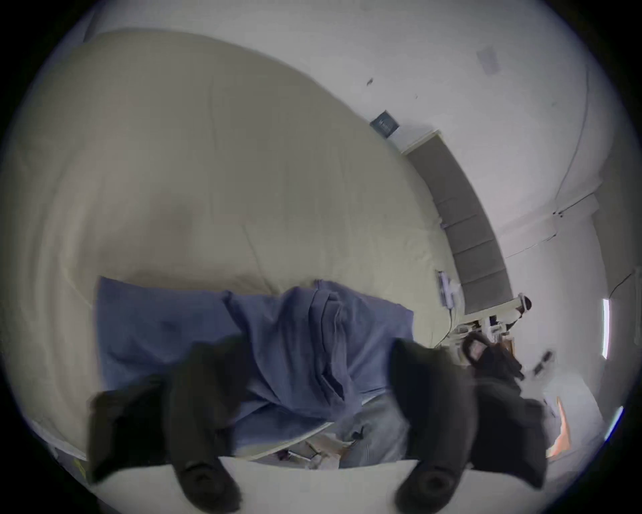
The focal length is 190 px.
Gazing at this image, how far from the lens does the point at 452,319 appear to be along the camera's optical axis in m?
0.665

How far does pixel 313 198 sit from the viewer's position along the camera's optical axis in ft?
0.970

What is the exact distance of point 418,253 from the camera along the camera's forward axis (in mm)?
563

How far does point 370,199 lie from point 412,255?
0.714ft

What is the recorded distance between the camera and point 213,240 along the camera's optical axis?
0.170 m

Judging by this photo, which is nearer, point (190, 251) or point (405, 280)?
point (190, 251)

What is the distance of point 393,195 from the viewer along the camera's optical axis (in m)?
0.579

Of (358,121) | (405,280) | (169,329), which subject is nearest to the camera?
(169,329)

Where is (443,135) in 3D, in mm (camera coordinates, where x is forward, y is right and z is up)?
(1040, 920, 923)

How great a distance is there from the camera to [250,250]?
196 mm

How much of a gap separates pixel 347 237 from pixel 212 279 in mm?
227

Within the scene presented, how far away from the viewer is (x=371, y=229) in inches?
15.46

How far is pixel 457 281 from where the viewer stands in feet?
2.658

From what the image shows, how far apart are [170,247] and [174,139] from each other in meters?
0.144

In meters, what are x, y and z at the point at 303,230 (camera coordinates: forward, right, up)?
(0.259, -0.025, 0.038)

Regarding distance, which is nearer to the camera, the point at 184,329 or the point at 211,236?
the point at 184,329

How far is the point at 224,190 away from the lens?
0.633 feet

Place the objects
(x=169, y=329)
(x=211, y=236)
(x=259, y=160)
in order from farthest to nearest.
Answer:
(x=259, y=160) → (x=211, y=236) → (x=169, y=329)

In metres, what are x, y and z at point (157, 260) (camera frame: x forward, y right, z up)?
(0.127, -0.144, -0.002)

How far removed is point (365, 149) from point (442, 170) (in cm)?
73.1

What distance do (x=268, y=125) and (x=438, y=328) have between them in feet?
2.390

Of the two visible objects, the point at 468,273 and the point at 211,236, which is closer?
the point at 211,236

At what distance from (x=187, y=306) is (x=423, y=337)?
1.713ft
